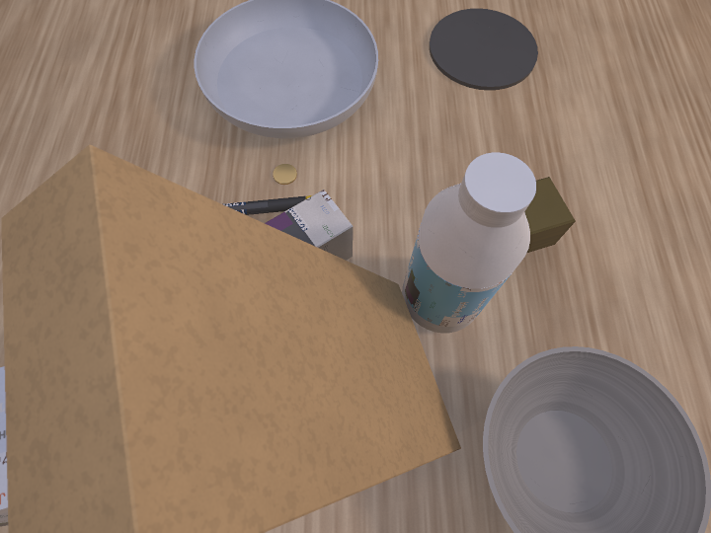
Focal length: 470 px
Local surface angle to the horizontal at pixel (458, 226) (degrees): 63 degrees
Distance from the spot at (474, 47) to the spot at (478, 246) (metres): 0.273 meters
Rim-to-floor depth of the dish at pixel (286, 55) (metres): 0.023 meters
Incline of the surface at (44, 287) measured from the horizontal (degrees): 31 degrees
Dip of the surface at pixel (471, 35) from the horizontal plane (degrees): 0 degrees
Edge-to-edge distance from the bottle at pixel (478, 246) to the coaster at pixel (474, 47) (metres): 0.163 meters
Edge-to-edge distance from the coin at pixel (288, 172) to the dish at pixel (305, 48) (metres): 0.019 meters
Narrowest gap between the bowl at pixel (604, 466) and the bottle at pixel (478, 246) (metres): 0.037 meters
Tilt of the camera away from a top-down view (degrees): 24 degrees
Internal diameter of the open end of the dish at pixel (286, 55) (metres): 0.141 meters
